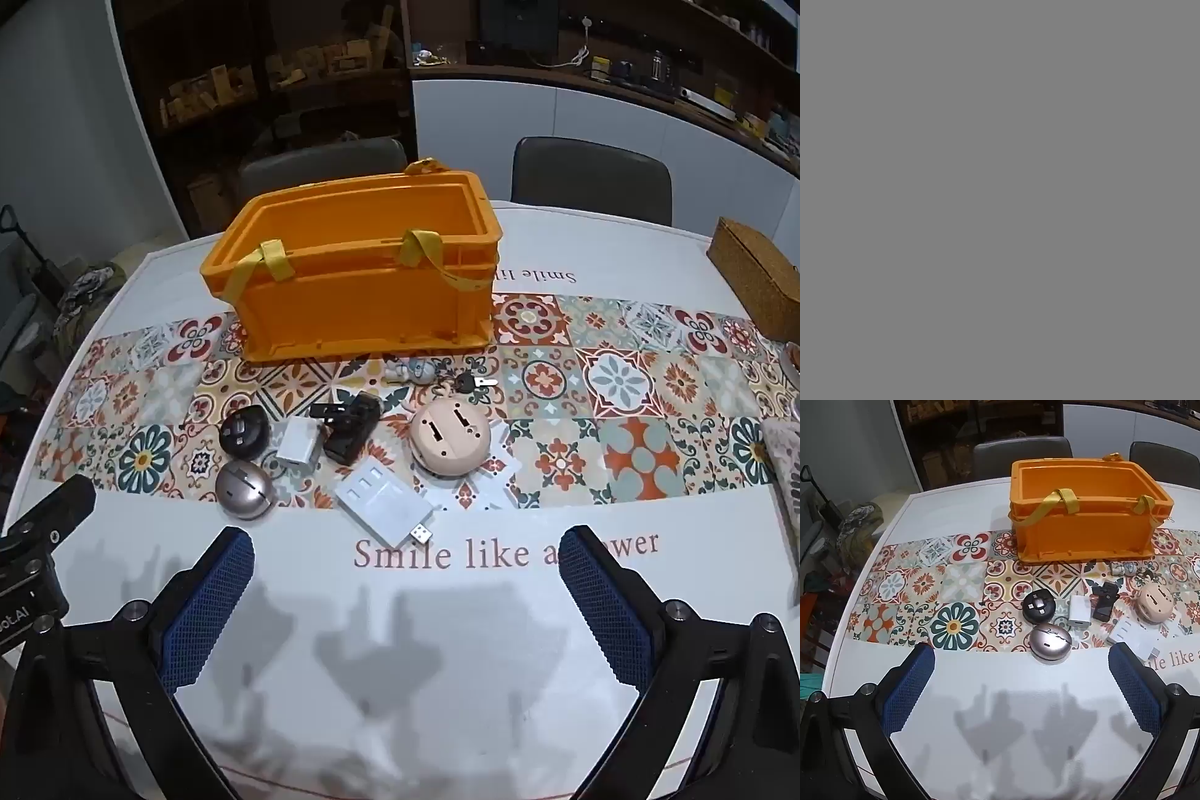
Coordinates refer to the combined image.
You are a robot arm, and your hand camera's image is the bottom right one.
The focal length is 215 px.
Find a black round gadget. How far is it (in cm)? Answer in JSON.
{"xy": [1039, 607], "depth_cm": 33.3}
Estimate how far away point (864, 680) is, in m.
0.295
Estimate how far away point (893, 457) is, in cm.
118.5
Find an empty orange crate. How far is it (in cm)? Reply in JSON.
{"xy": [1084, 514], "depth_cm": 32.2}
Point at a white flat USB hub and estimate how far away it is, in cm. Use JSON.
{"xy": [1130, 638], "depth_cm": 29.2}
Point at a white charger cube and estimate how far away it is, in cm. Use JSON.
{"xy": [1079, 613], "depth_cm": 32.3}
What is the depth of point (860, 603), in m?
0.405
